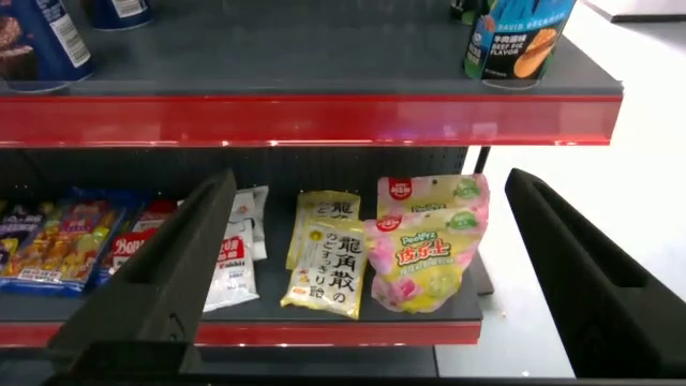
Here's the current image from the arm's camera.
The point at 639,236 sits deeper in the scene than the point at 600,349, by 143.0 cm.
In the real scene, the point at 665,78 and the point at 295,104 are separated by 291.2 cm, point to point.
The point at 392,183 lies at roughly 53.4 cm from the camera.
